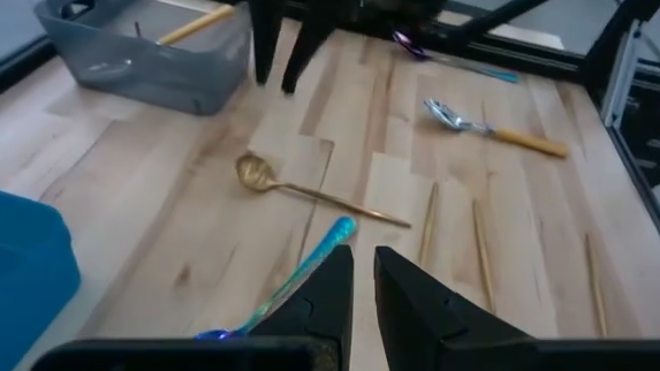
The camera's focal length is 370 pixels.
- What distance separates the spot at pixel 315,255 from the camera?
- 31.7 cm.
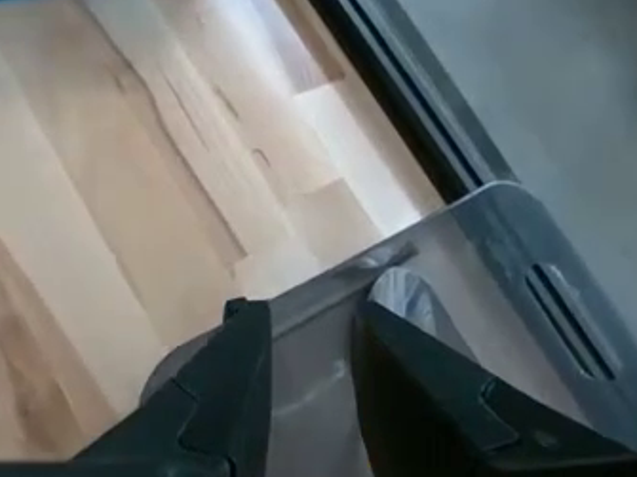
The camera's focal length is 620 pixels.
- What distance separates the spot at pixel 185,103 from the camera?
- 30.8 cm.
